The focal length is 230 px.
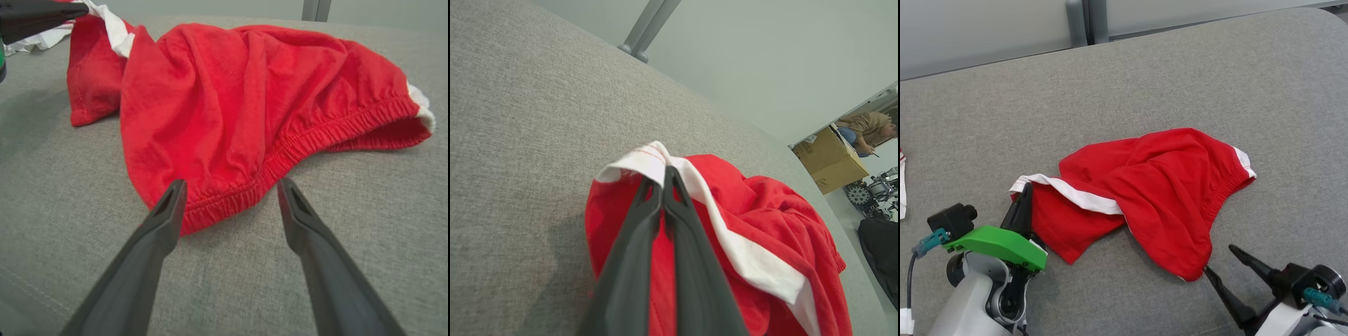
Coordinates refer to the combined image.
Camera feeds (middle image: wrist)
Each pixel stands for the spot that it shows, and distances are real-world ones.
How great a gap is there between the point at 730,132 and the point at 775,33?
18.12 inches

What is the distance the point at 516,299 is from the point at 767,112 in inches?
37.27

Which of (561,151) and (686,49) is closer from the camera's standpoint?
(561,151)

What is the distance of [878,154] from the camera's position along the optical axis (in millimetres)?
2773

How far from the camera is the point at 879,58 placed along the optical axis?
2.511 feet

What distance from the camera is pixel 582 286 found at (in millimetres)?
111

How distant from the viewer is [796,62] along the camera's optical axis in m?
0.723

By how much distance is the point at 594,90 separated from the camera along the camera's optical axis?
0.191 m

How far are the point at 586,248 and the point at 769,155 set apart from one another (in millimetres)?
381

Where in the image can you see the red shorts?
[762,210]

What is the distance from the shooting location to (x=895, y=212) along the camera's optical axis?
2277mm

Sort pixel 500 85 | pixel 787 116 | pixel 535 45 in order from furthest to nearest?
pixel 787 116
pixel 535 45
pixel 500 85

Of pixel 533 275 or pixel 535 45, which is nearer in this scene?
pixel 533 275

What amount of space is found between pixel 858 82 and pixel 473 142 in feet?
3.620

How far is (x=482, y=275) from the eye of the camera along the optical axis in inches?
3.42

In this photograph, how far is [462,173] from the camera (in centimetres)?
9.7

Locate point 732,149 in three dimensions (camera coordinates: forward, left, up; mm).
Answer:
(317, -78, 24)

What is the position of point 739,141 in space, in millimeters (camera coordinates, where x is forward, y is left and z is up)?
(355, -99, 39)
